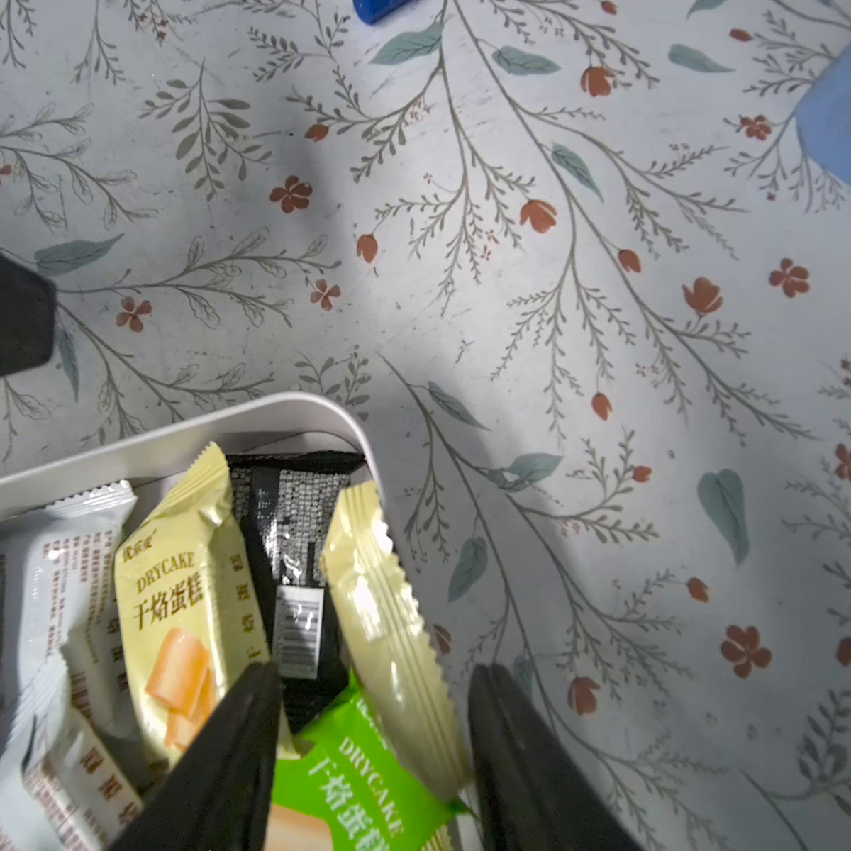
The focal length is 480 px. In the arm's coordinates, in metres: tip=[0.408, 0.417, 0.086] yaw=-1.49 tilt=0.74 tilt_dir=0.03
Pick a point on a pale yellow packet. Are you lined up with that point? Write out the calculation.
Pale yellow packet: pixel (393, 654)
Spot straight below the gripper: (381, 687)
Offset right in the image ≈ 0.002 m
Offset up in the image ≈ 0.006 m
Image right, in the arm's axes = (cos(yaw), sin(yaw)) = (cos(-1.49), sin(-1.49)) = (0.081, -0.997)
Image up, in the arm's axes = (-sin(yaw), cos(yaw)) = (0.997, 0.081)
Move = offset right × image right + offset up × image up = 0.002 × (0.081, -0.997) + 0.006 × (0.997, 0.081) = (0.006, -0.002) m
New position = tip + move = (0.408, 0.417) + (0.006, -0.002) = (0.414, 0.415) m
Length of the move = √(0.006² + (-0.002)²) = 0.006 m
Lined up (within 0.02 m)? 0.006 < 0.02, so yes
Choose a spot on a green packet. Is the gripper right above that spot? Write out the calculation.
Green packet: pixel (350, 802)
Spot straight below the gripper: (381, 687)
Offset right in the image ≈ -0.005 m
Offset up in the image ≈ -0.037 m
Image right, in the arm's axes = (cos(yaw), sin(yaw)) = (cos(-1.49), sin(-1.49)) = (0.081, -0.997)
Image up, in the arm's axes = (-sin(yaw), cos(yaw)) = (0.997, 0.081)
Move = offset right × image right + offset up × image up = -0.005 × (0.081, -0.997) + (-0.037) × (0.997, 0.081) = (-0.037, 0.002) m
New position = tip + move = (0.408, 0.417) + (-0.037, 0.002) = (0.371, 0.419) m
Length of the move = √((-0.037)² + 0.002²) = 0.037 m
Lined up (within 0.02 m)? 0.037 ≥ 0.02, so no
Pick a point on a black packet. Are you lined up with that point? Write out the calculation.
Black packet: pixel (288, 488)
Spot straight below the gripper: (381, 687)
Offset right in the image ≈ -0.028 m
Offset up in the image ≈ 0.043 m
Image right, in the arm's axes = (cos(yaw), sin(yaw)) = (cos(-1.49), sin(-1.49)) = (0.081, -0.997)
Image up, in the arm's axes = (-sin(yaw), cos(yaw)) = (0.997, 0.081)
Move = offset right × image right + offset up × image up = -0.028 × (0.081, -0.997) + 0.043 × (0.997, 0.081) = (0.041, 0.031) m
New position = tip + move = (0.408, 0.417) + (0.041, 0.031) = (0.449, 0.448) m
Length of the move = √(0.041² + 0.031²) = 0.051 m
Lined up (within 0.02 m)? 0.051 ≥ 0.02, so no
